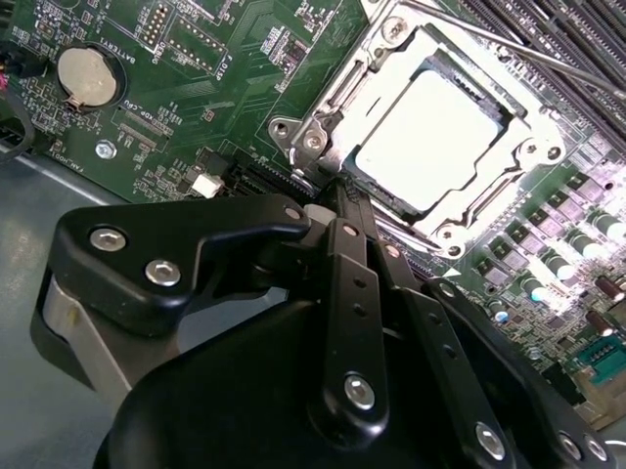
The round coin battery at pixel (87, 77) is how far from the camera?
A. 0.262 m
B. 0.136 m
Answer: B. 0.136 m
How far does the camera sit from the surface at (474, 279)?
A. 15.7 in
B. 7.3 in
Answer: B. 7.3 in
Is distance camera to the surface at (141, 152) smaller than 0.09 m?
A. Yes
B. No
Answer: B. No
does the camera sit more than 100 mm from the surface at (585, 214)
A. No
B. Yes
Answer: B. Yes
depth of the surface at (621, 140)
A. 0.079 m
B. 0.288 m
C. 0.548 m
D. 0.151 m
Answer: D. 0.151 m
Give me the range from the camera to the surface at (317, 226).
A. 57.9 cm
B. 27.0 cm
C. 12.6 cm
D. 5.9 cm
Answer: C. 12.6 cm
